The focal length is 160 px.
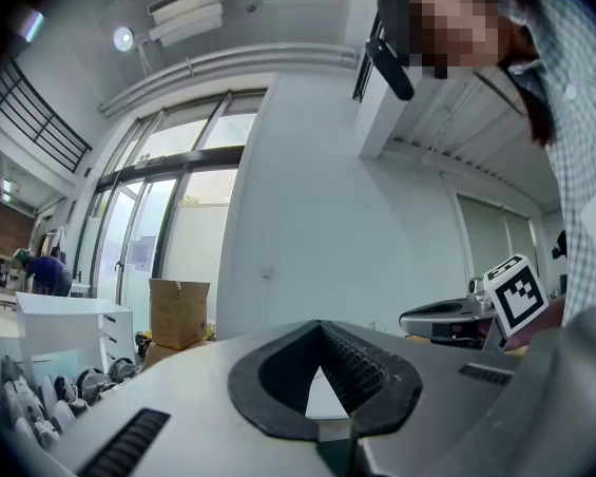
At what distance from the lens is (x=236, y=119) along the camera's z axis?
2239 mm

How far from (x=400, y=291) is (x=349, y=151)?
142.0cm

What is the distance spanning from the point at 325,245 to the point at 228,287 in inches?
31.07

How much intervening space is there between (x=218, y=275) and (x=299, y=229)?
705mm

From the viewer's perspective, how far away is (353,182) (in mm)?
1361

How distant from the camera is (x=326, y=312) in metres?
1.046

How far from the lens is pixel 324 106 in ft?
5.708

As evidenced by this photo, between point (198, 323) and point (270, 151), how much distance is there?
161.4 centimetres

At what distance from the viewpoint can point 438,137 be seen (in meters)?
1.200

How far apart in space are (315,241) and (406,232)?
81.5cm

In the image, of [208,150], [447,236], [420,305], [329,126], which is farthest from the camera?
[208,150]

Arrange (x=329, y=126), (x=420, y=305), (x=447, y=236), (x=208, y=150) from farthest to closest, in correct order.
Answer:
(x=208, y=150) > (x=329, y=126) > (x=447, y=236) > (x=420, y=305)

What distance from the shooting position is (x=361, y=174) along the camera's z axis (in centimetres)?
138.6

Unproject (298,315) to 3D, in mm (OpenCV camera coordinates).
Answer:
(-7, 539, 1049)

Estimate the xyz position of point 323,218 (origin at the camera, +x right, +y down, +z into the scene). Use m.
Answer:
(0.201, -0.158, 1.256)

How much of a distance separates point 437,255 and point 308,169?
1.444 metres

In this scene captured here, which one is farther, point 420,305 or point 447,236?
point 447,236

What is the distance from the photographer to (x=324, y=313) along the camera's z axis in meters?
1.044

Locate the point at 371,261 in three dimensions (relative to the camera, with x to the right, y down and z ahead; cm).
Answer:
(57.3, 17.5, 114.5)

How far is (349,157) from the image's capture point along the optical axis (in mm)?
1449

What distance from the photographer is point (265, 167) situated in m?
1.426

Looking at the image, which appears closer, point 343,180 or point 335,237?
point 335,237
